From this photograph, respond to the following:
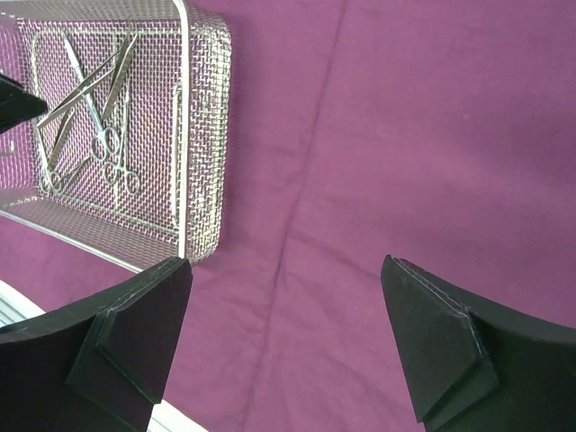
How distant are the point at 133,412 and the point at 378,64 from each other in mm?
262

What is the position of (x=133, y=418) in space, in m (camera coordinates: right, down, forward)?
(-0.042, 0.056, 0.096)

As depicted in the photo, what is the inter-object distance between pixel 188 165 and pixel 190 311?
201mm

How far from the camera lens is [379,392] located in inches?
12.67

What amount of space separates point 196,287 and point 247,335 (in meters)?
0.08

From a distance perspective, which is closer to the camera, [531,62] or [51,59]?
[531,62]

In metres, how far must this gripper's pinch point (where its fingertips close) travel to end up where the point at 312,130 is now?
0.18

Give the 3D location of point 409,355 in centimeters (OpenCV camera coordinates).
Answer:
(4.1, 4.6, 11.6)

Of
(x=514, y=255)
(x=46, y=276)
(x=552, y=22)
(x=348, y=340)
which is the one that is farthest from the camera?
(x=46, y=276)

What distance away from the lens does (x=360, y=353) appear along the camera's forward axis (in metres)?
0.32

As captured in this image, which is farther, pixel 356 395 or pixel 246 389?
pixel 246 389

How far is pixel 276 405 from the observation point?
1.260 ft

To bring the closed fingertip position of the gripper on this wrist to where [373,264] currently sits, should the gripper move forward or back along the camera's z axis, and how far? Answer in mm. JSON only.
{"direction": "forward", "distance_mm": 150}

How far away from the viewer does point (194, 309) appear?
0.41 metres

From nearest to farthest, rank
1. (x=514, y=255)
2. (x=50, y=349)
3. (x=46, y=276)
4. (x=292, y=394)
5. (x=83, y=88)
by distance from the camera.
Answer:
(x=50, y=349) < (x=514, y=255) < (x=292, y=394) < (x=83, y=88) < (x=46, y=276)

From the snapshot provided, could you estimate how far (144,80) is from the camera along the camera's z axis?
1.240ft

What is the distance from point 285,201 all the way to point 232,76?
0.12m

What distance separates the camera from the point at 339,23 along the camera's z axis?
272 millimetres

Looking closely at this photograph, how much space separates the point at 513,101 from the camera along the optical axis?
0.23 meters

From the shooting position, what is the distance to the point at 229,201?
0.36 m

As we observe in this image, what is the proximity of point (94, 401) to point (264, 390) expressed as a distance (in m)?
0.35

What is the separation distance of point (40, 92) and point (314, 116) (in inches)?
15.64

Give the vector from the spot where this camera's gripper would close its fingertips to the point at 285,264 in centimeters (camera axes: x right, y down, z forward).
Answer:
(0.3, 2.8, 19.0)

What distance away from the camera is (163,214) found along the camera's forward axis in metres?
0.40

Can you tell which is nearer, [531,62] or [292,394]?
[531,62]

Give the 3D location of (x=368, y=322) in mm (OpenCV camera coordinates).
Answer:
(73, 95, 312)

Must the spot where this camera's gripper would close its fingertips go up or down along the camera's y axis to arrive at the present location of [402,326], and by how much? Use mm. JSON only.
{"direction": "down", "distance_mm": 20}
